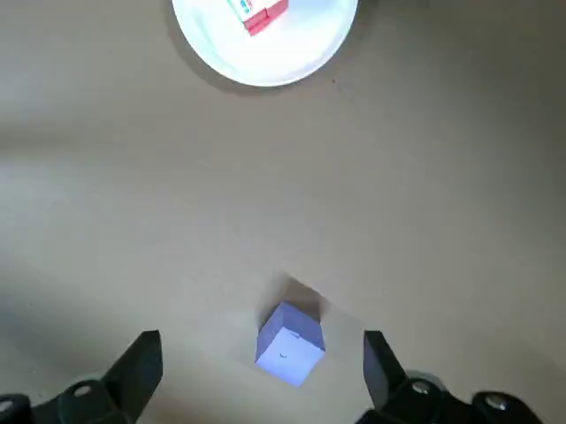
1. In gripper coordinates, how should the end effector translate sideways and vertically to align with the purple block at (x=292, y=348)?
right by 1.7 cm and down by 12.1 cm
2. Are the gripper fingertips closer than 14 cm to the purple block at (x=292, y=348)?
nope
